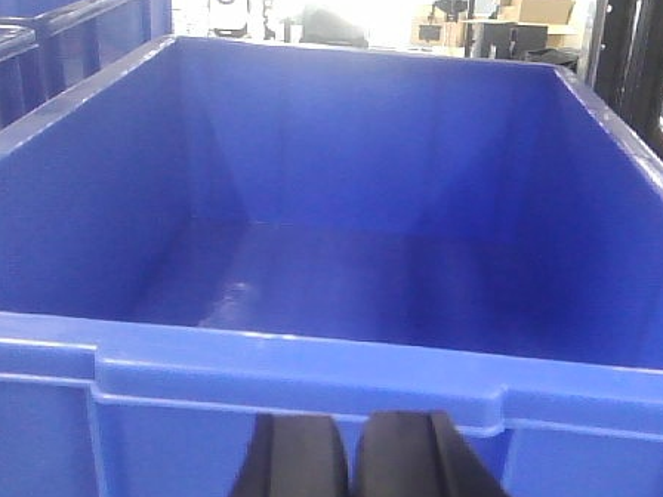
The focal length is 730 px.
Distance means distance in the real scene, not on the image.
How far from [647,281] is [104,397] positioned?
27.5 centimetres

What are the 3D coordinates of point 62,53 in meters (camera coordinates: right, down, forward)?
(-0.261, -0.189, 0.729)

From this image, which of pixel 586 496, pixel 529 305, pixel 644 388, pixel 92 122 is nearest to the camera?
pixel 644 388

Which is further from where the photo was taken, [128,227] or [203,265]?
[203,265]

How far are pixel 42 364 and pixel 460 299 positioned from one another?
40.4cm

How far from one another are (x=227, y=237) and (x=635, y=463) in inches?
18.87

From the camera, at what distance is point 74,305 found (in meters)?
0.448

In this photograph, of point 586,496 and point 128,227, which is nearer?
point 586,496

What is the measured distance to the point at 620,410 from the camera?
0.221 m

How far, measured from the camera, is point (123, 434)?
10.03 inches

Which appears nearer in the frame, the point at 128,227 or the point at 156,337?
the point at 156,337

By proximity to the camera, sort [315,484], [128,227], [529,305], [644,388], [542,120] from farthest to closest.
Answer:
[542,120] → [529,305] → [128,227] → [644,388] → [315,484]

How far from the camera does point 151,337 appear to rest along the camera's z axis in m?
0.241

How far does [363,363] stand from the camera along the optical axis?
233 millimetres

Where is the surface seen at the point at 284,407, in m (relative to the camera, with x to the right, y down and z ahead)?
(-0.015, 0.050, 0.228)

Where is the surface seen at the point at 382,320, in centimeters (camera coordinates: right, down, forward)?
(3.9, 5.5, 55.6)

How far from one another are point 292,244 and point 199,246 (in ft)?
0.271

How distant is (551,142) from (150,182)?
0.327 metres

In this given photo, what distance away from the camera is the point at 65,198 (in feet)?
1.417

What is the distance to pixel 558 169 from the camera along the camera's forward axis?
1.868ft

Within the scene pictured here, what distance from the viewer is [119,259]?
0.519 meters

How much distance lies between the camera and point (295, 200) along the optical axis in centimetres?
69.3
